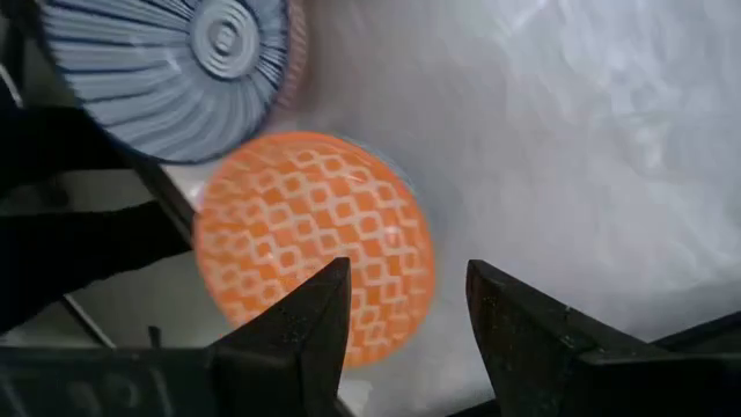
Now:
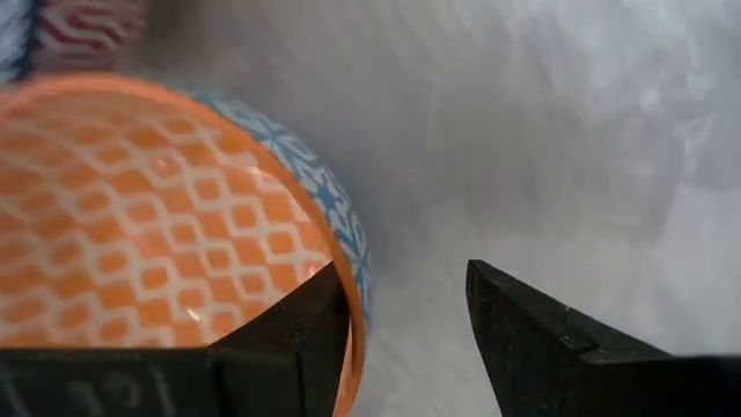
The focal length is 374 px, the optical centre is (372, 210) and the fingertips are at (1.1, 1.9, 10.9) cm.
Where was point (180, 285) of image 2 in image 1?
[303, 263]
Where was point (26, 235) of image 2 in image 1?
[226, 231]
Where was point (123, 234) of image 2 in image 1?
[268, 230]
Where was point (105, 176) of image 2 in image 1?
[261, 194]
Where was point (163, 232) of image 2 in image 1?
[291, 227]
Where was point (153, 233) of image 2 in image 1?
[285, 228]
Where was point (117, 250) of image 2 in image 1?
[265, 241]
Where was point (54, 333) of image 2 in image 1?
[243, 290]
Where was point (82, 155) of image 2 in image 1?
[252, 182]
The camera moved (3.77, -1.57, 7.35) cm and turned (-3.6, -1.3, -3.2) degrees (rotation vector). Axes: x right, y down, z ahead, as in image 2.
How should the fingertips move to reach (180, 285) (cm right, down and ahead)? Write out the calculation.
In image 1: (303, 263)
Lens distortion: small
With the camera's turn undone = (303, 263) rotated by (3.6, 1.3, 3.2) degrees = (310, 235)
Parallax in x = 310 - 180 = 130 px
Pixels from centre = 310 - 372 = -62 px
Depth = (focal length * move right - pixels from centre * move ahead) / parallax = (374 * 3.77 - (-62) * 7.35) / 130 = (1409.98 - (-455.7)) / 130 = 1865.68 / 130 = 14.4 cm
Right of the camera = (x - centre x) * depth / focal length = (180 - 372) * 14.4 / 374 = -7.4 cm
Down from the camera = (y - centre y) * depth / focal length = (285 - 210) * 14.4 / 374 = 2.9 cm
Offset = (right, down, depth) - fingertips = (-7.4, 2.9, 14.4) - (1.1, 1.9, 10.9) = (-8.5, 1.0, 3.5) cm
Between the fingers? no
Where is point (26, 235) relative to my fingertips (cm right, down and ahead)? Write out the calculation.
In image 1: (226, 231)
Lens distortion: small
With the camera's turn undone = (226, 231) rotated by (3.6, 1.3, 3.2) degrees = (236, 200)
Parallax in x = 236 - 26 = 210 px
Pixels from centre = 236 - 372 = -136 px
Depth = (focal length * move right - pixels from centre * move ahead) / parallax = (374 * 3.77 - (-136) * 7.35) / 210 = (1409.98 - (-999.6)) / 210 = 2409.58 / 210 = 11.5 cm
Right of the camera: about -10.8 cm
Down from the camera: about 0.8 cm
Offset = (right, down, depth) - fingertips = (-10.8, 0.8, 11.5) - (1.1, 1.9, 10.9) = (-11.9, -1.1, 0.6) cm
Between the fingers? no
